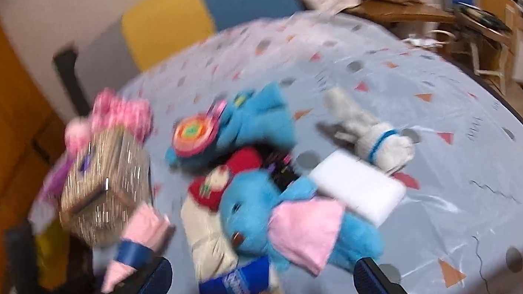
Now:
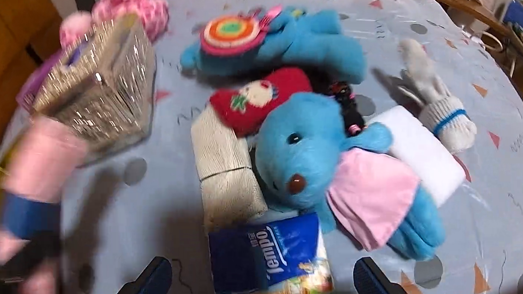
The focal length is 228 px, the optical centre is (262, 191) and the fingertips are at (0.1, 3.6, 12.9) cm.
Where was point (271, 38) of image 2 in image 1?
[223, 130]
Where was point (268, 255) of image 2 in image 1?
[236, 291]
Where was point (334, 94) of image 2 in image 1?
[273, 162]
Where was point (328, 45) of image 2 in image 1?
[264, 123]
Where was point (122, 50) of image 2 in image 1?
[120, 159]
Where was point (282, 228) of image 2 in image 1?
[244, 270]
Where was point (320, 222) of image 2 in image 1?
[272, 260]
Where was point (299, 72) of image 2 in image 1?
[248, 151]
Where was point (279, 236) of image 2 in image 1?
[243, 276]
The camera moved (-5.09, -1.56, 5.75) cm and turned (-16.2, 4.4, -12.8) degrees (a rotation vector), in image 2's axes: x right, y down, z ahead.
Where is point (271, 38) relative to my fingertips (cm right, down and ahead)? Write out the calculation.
Match in image 1: (223, 130)
Lens distortion: too large to triangulate
Depth ≈ 18.0 cm
Right of the camera ≈ 0.9 cm
Down from the camera ≈ -14.4 cm
From the fingertips = (right, down, depth) − fingertips = (0.9, -14.4, 18.0) − (0.1, 3.6, 12.9) = (0.8, -18.0, 5.1) cm
Between the fingers? no
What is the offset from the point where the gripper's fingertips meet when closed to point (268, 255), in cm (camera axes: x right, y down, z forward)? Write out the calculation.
Match in image 1: (236, 291)
Lens distortion: small
Corrected for the turn = (236, 291) rotated by (16.2, -4.4, 12.8) degrees = (207, 213)
Shift in x = 207 − 268 = -61 px
Pixels from centre = 207 − 262 = -55 px
Depth = (focal length × move right − pixels from centre × move ahead) / shift = (228 × (-5.09) − (-55) × 5.75) / (-61) = (-1160.52 − (-316.25)) / (-61) = -844.27 / (-61) = 13.8 cm
Right of the camera = (x − centre x) × depth / focal length = (268 − 262) × 13.8 / 228 = 0.4 cm
Down from the camera = (y − centre y) × depth / focal length = (255 − 191) × 13.8 / 228 = 3.9 cm
From the fingertips = (right, down, depth) − fingertips = (0.4, 3.9, 13.8) − (0.1, 3.6, 12.9) = (0.3, 0.3, 0.9) cm
Between the fingers? maybe
